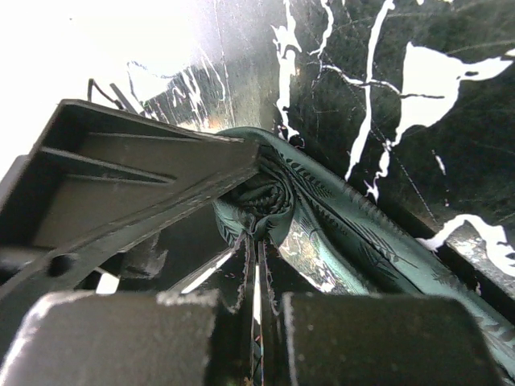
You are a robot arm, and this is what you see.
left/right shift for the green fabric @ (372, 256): 4 cm to the right
